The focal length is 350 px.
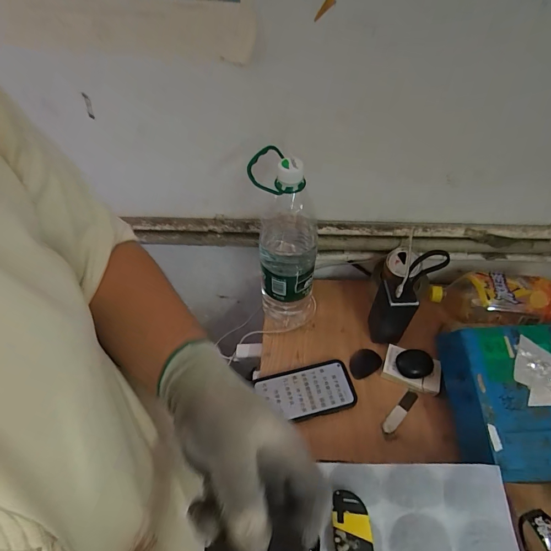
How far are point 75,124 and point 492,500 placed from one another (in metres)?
0.714

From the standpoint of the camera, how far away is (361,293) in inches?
28.46

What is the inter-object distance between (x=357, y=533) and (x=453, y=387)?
10.94 inches

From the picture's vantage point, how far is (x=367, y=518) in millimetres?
366

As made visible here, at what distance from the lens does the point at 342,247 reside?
642 millimetres

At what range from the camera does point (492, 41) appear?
0.274m

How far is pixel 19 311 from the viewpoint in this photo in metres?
0.190

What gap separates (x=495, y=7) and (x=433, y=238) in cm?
43.7

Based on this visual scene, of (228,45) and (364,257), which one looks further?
(364,257)

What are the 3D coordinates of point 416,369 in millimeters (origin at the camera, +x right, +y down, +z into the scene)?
(229, 153, 561)

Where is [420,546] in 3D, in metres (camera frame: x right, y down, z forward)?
(0.154, 0.288, 0.366)

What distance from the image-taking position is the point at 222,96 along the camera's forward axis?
443 millimetres

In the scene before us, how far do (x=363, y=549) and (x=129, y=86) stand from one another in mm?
584

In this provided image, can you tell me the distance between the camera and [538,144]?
1.612 feet

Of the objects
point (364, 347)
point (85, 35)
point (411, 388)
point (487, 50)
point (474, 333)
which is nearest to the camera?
point (487, 50)

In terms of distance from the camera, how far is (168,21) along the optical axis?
0.378 m

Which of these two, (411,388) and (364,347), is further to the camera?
(364,347)

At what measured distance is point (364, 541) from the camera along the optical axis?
0.354 m

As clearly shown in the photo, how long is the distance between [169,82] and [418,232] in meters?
0.453

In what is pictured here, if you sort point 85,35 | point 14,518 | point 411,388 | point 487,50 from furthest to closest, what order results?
point 411,388 → point 85,35 → point 487,50 → point 14,518

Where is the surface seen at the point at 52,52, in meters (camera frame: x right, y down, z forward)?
(-0.276, -0.275, 0.427)

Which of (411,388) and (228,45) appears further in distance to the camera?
(411,388)

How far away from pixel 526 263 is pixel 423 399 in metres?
0.350
